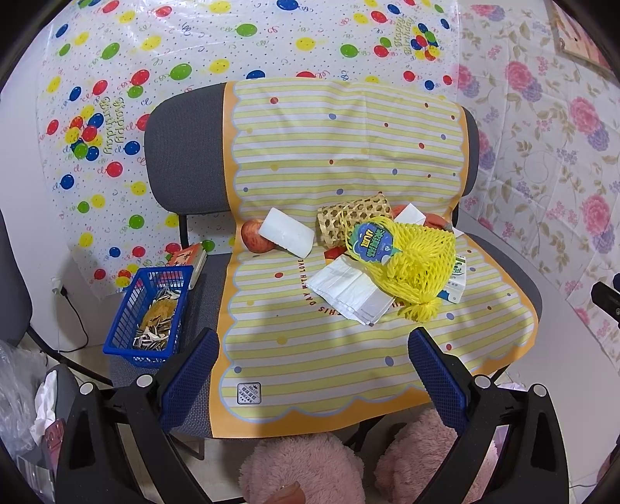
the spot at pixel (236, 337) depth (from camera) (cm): 31.4
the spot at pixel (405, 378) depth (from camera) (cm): 26.8
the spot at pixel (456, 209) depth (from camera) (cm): 57.7
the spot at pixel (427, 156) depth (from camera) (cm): 47.2
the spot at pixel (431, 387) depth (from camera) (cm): 7.9
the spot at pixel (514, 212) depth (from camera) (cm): 56.2
